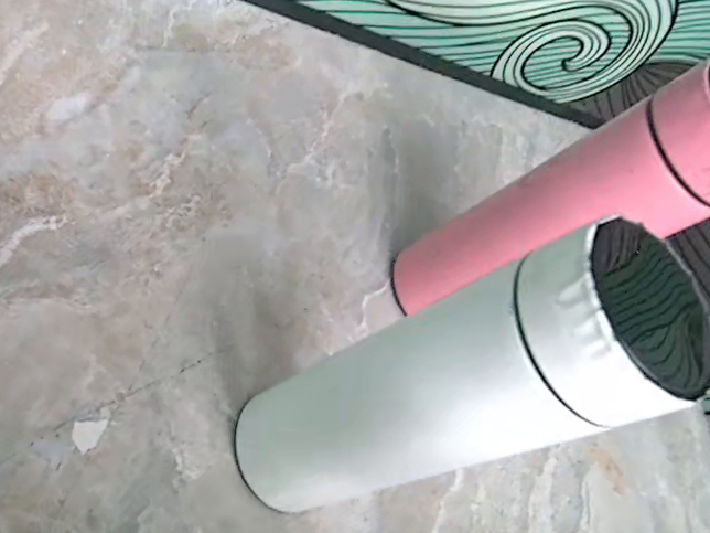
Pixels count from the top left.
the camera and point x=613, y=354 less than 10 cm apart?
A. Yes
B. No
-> B.
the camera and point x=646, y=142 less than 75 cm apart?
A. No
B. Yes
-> B.
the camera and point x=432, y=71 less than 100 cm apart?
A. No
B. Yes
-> B.
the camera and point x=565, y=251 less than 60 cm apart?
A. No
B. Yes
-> B.
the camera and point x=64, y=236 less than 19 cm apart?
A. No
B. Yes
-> A.
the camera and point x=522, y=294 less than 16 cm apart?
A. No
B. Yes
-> A.
